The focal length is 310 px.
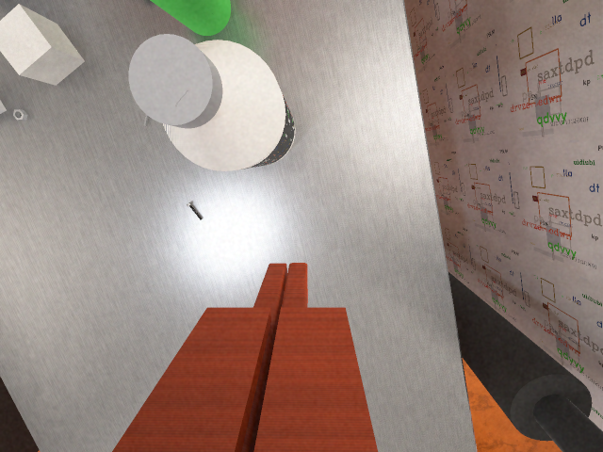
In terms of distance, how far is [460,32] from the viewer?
1.693 ft

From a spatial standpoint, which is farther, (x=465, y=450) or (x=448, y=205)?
(x=448, y=205)

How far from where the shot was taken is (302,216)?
327 millimetres

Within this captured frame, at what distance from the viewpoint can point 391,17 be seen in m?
0.28

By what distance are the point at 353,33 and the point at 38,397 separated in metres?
0.56

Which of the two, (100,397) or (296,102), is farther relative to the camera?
(100,397)

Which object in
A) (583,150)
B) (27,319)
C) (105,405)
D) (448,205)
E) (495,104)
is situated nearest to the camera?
(583,150)

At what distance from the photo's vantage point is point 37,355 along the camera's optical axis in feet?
1.23

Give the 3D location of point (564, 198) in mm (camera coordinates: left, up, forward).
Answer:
(-326, 34, 380)

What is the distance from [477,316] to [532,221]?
0.16m

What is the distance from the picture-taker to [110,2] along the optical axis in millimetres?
288

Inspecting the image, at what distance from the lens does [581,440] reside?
0.959 feet

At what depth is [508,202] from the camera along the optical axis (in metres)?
0.50

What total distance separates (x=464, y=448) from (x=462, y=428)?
0.03m

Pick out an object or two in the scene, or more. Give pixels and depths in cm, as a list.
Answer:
- block [37,46]: 26.2 cm
- bottle [196,97]: 11.0 cm
- bolt [194,210]: 32.6 cm
- nut [17,115]: 31.0 cm

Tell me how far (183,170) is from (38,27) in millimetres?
161

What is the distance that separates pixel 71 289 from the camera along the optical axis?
1.162 feet

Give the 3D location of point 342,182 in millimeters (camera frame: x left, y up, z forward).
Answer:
(-43, 45, 318)
